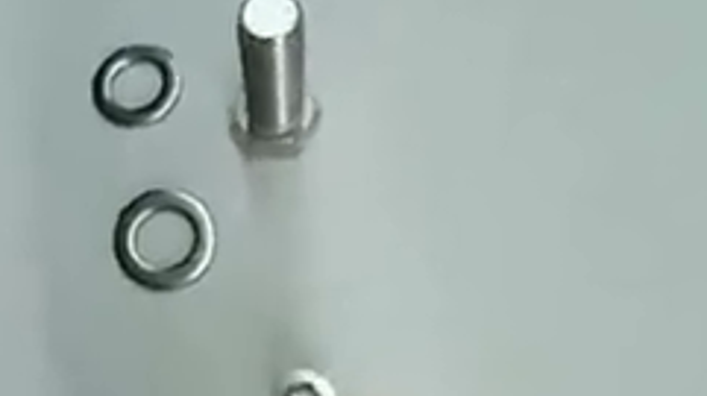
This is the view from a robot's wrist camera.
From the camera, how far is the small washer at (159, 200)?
8.6 in
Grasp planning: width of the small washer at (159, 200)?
1.4 in
